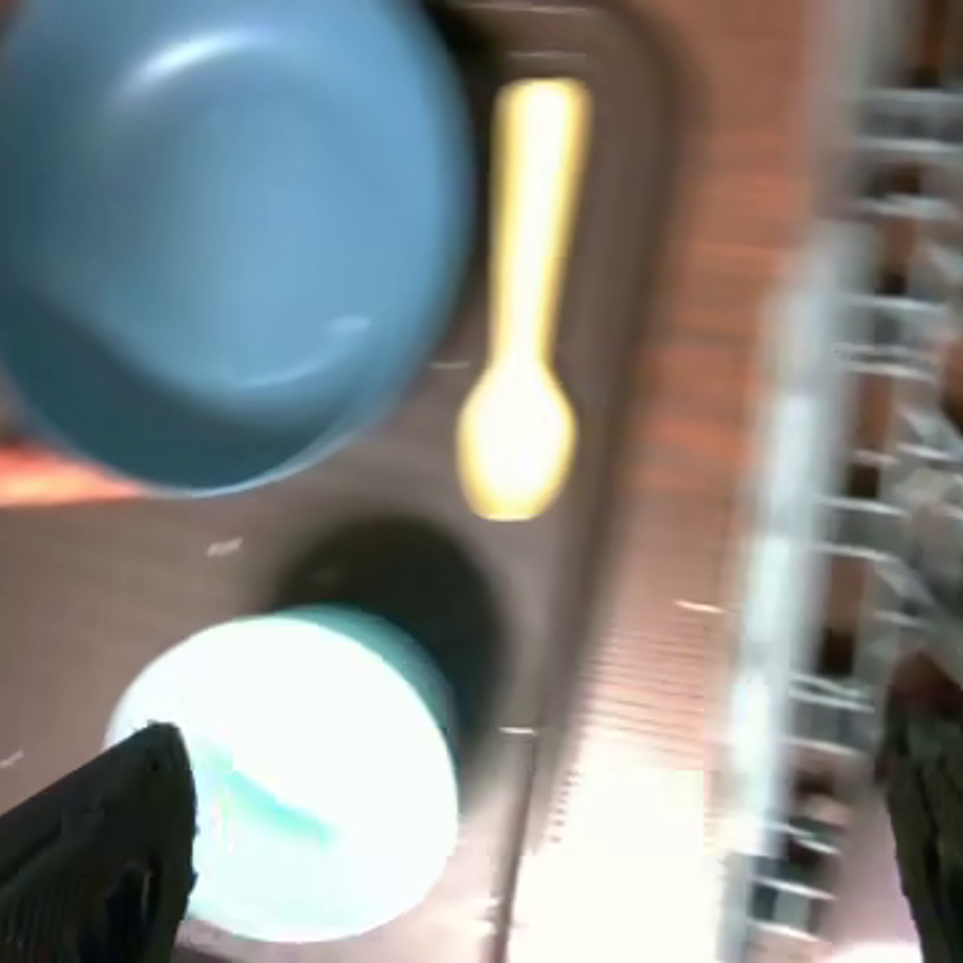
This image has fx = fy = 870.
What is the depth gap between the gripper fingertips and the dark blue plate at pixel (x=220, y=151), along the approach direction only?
Estimated 298 mm.
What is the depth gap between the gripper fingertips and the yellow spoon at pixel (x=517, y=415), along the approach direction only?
Estimated 230 mm.
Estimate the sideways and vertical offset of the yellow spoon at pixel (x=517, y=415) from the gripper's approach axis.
It's 4 mm left and 42 mm down.
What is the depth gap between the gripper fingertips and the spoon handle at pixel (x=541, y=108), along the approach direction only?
Estimated 270 mm.
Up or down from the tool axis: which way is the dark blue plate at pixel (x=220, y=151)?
It's up.
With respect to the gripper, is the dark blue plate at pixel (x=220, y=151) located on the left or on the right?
Left for the dark blue plate at pixel (x=220, y=151).
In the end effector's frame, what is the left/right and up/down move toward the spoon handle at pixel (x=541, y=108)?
It's 5 mm right and 62 mm up in the gripper's frame.
